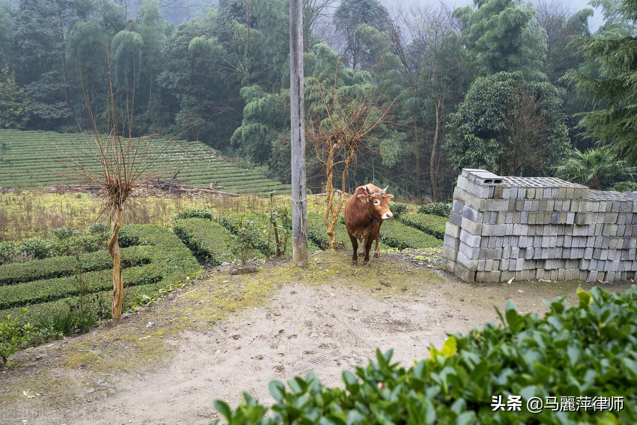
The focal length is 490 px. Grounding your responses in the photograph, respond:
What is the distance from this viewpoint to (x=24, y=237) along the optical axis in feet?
39.3

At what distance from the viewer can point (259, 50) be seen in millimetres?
30406

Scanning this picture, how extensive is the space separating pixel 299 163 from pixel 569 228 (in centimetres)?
399

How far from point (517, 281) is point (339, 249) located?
2918mm

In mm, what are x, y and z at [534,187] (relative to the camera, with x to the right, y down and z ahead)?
(2965, -339, 6730)

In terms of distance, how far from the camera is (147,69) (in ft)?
106

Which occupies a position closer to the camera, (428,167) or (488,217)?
(488,217)

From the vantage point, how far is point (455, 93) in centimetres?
2266

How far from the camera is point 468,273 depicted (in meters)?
6.99

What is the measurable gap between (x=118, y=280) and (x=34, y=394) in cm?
173

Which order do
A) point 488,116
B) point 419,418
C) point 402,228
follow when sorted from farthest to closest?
1. point 488,116
2. point 402,228
3. point 419,418

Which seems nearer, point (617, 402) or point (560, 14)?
point (617, 402)

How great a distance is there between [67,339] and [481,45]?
65.7 ft

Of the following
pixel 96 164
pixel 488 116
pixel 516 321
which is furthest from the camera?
pixel 96 164

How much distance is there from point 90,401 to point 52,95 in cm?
3305

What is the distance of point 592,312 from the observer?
231cm

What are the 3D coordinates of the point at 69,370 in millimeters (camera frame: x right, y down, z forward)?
(-2388, 1511, 4703)

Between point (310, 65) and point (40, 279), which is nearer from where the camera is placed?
point (40, 279)

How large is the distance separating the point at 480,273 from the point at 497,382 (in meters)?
5.29

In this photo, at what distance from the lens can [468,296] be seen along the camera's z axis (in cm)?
666

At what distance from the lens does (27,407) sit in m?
4.16

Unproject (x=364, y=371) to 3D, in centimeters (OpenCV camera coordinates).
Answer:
(20, 69, 214)

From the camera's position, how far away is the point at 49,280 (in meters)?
8.03
